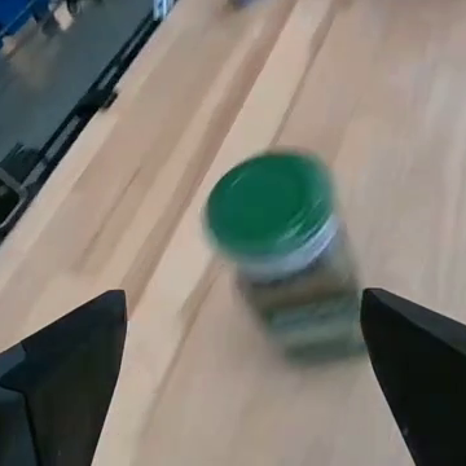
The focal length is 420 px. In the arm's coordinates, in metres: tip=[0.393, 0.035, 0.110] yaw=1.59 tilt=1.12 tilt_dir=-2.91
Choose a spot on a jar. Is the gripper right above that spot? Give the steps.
Jar: at (286, 254)
Going straight down, the gripper lands at: (328, 430)
Gap right in the picture ≈ 0.011 m, ignoring height (the point only appears left of the landing spot because of the viewpoint)
Gap up in the picture ≈ 0.023 m
Picture right, in the arm's axes = (cos(yaw), sin(yaw)) = (cos(1.59), sin(1.59)) = (-0.019, 1.000)
Picture up, in the arm's axes = (-sin(yaw), cos(yaw)) = (-1.000, -0.019)
Move = gap right · picture right + gap up · picture up = 0.011 · (-0.019, 1.000) + 0.023 · (-1.000, -0.019) = (-0.023, 0.011) m
New position = tip + move = (0.393, 0.035) + (-0.023, 0.011) = (0.370, 0.046) m
Distance to move = √((-0.023)² + 0.011²) = 0.025 m
Lined up (within 0.02 m)? 0.025 ≥ 0.02, so no
